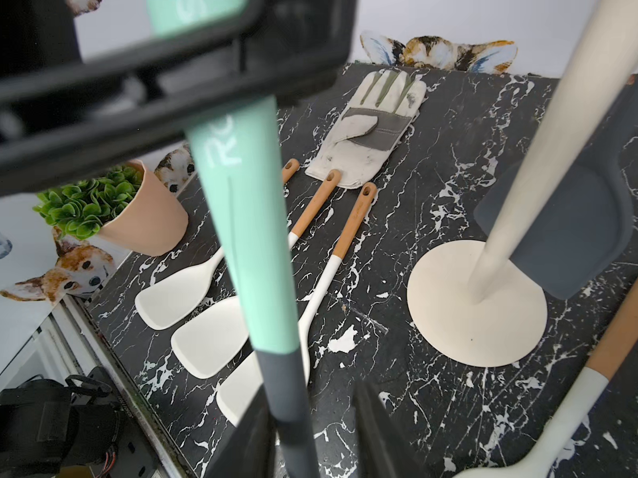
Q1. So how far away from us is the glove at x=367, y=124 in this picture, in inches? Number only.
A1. 18.5

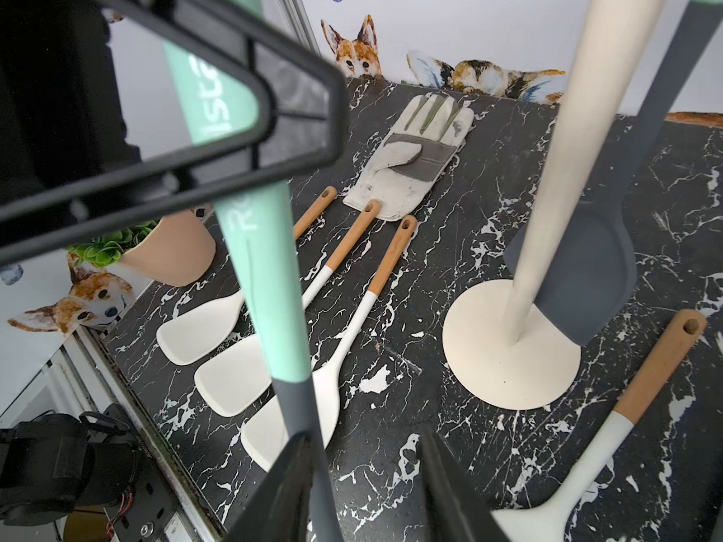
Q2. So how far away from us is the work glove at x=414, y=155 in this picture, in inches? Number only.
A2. 19.5

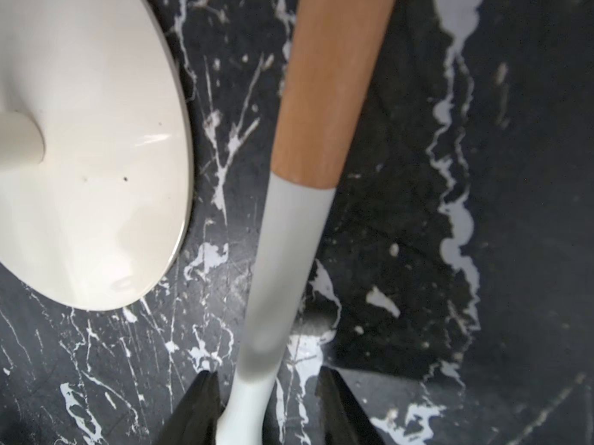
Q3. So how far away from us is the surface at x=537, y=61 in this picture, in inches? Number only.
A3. 2.6

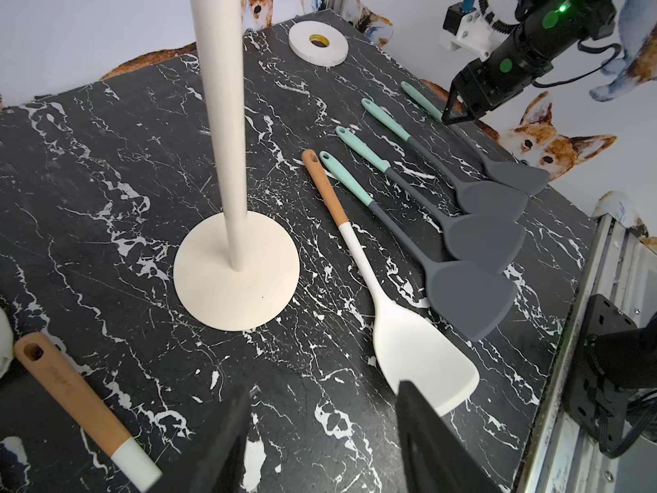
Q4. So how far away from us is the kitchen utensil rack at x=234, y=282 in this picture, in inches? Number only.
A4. 12.0

